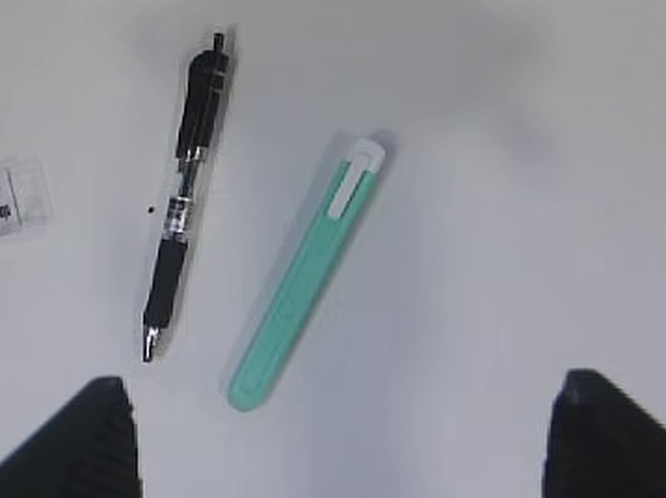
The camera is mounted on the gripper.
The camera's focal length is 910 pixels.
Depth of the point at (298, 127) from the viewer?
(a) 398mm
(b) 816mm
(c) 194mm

a

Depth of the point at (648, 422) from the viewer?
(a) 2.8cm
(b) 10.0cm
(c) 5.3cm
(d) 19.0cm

b

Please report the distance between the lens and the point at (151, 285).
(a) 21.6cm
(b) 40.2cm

b

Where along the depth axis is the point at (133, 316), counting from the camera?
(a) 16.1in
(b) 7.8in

a

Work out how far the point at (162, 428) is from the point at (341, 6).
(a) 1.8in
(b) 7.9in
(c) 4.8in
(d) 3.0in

b

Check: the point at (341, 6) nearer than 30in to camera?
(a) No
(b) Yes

b

